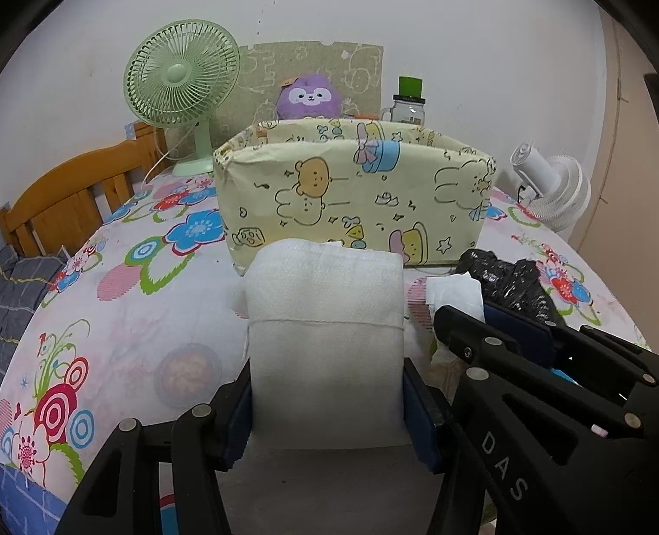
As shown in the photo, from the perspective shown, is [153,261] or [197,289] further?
[153,261]

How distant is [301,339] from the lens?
94 mm

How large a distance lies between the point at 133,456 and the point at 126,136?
0.78m

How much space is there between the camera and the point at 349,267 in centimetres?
10.8

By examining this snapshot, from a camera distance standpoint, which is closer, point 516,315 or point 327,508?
point 327,508

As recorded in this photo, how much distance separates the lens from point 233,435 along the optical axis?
65 mm

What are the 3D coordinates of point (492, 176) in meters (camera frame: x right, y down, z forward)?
(0.117, -0.069, 0.158)

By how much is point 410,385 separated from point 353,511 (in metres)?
0.06

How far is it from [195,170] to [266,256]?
45.9 cm

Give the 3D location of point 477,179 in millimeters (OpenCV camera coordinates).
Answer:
(103, -64, 158)

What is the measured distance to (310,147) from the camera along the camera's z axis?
0.454ft

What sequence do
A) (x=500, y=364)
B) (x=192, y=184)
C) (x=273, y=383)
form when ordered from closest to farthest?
(x=500, y=364) → (x=273, y=383) → (x=192, y=184)

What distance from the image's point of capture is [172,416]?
0.11 metres

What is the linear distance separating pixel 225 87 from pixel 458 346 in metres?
0.50

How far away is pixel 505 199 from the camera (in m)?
0.37

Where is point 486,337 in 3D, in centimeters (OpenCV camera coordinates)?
(6.3, 2.6, 8.9)

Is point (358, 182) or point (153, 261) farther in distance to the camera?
point (153, 261)

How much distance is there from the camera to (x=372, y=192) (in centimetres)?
16.0

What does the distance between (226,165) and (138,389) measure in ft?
0.47

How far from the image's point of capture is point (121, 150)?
48.1cm

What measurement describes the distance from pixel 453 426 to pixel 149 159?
2.426ft

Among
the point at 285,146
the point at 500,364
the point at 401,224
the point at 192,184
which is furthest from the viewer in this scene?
the point at 192,184

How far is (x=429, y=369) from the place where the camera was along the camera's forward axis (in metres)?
0.13
